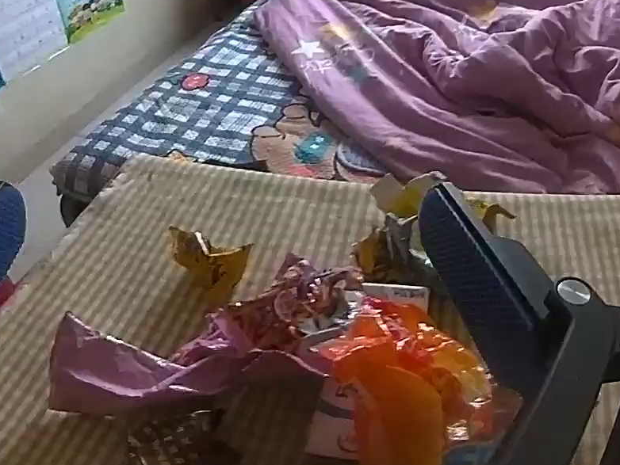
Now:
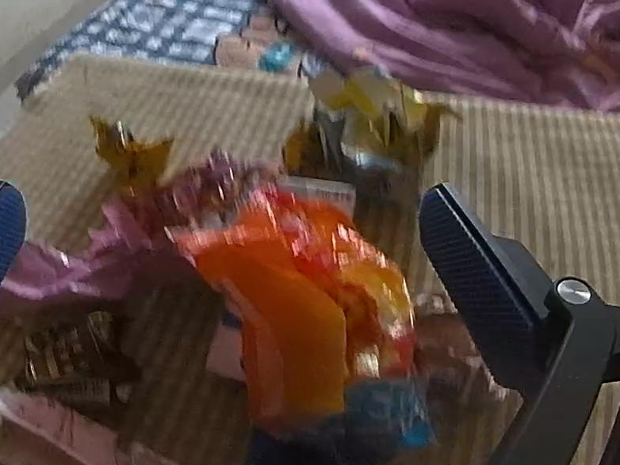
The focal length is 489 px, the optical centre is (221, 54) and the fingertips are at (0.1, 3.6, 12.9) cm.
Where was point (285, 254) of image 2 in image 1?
[393, 353]
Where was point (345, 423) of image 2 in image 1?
out of view
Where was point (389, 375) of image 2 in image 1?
[476, 439]
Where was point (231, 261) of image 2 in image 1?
[357, 364]
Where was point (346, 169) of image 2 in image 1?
[413, 269]
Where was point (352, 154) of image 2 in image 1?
[420, 256]
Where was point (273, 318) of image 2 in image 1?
[386, 404]
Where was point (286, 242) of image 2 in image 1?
[394, 343]
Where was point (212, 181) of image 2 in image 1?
[302, 288]
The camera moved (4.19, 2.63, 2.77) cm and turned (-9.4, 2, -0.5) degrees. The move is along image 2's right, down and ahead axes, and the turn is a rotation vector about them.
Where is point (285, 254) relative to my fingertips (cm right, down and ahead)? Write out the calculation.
Match in image 1: (393, 353)
Lens distortion: too large to triangulate
Depth: about 15.9 cm
Right of the camera: about 2.2 cm
Down from the camera: about 6.9 cm
From the fingertips = (right, down, depth) - fingertips = (2.2, 6.9, 15.9) - (0.1, 3.6, 12.9) = (2.1, 3.3, 3.0) cm
Between the fingers? no
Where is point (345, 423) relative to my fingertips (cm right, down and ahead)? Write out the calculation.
Match in image 1: out of view, so can't triangulate
Depth: about 12.7 cm
Right of the camera: about 4.2 cm
Down from the camera: about 12.6 cm
From the fingertips = (right, down, depth) - fingertips = (4.2, 12.6, 12.7) - (0.1, 3.6, 12.9) = (4.1, 9.0, -0.2) cm
Between the fingers? no
